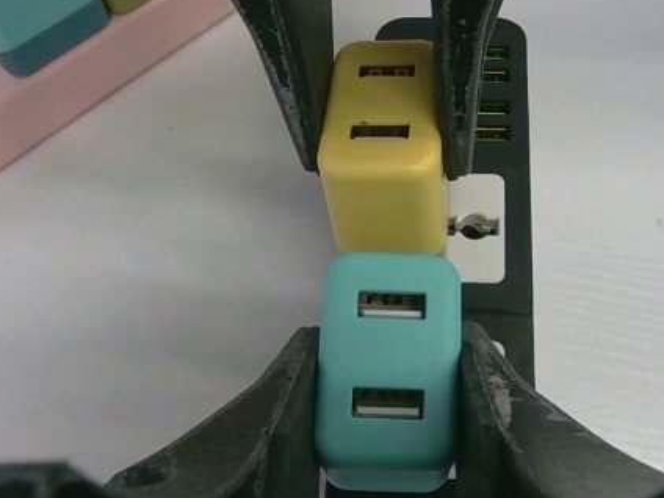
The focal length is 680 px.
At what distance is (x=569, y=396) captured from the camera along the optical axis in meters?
0.201

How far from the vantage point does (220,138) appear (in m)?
0.262

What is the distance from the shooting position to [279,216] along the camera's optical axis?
0.795ft

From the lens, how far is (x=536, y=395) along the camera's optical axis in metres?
0.098

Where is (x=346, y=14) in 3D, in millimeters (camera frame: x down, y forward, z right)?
(-100, 292, 7)

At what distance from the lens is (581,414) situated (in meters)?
0.198

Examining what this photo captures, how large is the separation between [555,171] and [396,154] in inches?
5.03

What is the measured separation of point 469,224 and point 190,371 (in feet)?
0.324

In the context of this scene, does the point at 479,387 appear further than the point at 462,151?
No

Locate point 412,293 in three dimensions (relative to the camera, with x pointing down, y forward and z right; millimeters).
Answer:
(8, 124, 15)

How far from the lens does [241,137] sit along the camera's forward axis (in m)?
0.262

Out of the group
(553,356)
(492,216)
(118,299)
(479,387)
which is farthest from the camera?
(118,299)

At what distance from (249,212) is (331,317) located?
128 millimetres

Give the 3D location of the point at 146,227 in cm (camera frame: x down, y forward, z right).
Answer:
(-0.7, 24.4, -6.4)

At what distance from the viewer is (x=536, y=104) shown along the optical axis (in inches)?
10.22

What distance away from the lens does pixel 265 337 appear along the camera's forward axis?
8.64 inches

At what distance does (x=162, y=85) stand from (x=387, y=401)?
200mm

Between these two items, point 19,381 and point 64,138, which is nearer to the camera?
point 19,381

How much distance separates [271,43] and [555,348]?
0.447 ft

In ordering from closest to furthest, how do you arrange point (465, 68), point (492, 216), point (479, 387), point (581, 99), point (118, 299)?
point (479, 387)
point (465, 68)
point (492, 216)
point (118, 299)
point (581, 99)

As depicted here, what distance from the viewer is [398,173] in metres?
0.136

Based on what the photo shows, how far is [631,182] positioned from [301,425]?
0.629 ft

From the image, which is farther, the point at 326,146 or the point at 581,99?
the point at 581,99
